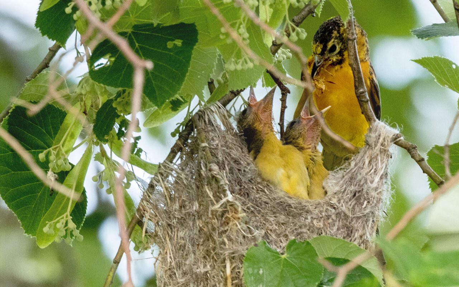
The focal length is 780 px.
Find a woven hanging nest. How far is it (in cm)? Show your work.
Location: (252, 206)
Edges: (144, 217), (388, 183)
Size in the image = sqrt((388 - 144)**2 + (217 - 183)**2) = 246 px
Actual size ~ 12.8 cm
Depth = focal length * actual size / size in the image = 780 * 12.8 / 246 = 40.6 cm
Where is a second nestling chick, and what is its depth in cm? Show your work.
Location: (272, 148)
Edges: (250, 89), (301, 198)
Size in the image = sqrt((301 - 250)**2 + (198 - 89)**2) = 120 px
Actual size ~ 7.1 cm
Depth = focal length * actual size / size in the image = 780 * 7.1 / 120 = 46.1 cm
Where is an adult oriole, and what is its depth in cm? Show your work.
Location: (340, 88)
Edges: (336, 18), (341, 162)
Size in the image = sqrt((341 - 336)**2 + (162 - 18)**2) = 144 px
Actual size ~ 10.3 cm
Depth = focal length * actual size / size in the image = 780 * 10.3 / 144 = 55.8 cm
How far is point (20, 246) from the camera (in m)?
0.617
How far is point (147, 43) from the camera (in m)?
0.338
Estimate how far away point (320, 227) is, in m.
0.398
